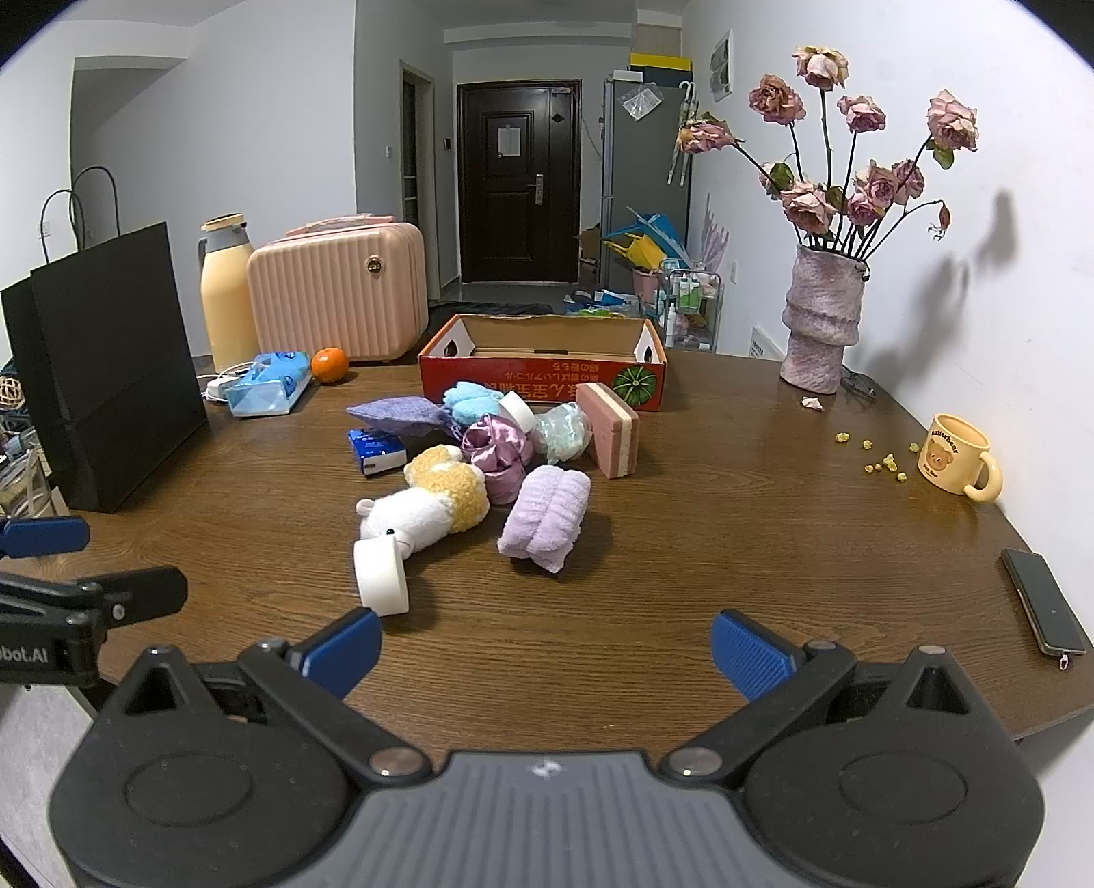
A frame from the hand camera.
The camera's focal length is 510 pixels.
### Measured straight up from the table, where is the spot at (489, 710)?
About 0 in.

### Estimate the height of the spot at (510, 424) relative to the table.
About 2 in.

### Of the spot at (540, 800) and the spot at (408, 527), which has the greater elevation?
The spot at (540, 800).

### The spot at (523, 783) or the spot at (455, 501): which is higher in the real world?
The spot at (523, 783).

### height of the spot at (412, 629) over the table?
About 0 in.

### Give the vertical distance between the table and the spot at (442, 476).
About 2 in.

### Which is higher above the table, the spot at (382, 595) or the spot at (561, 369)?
The spot at (561, 369).

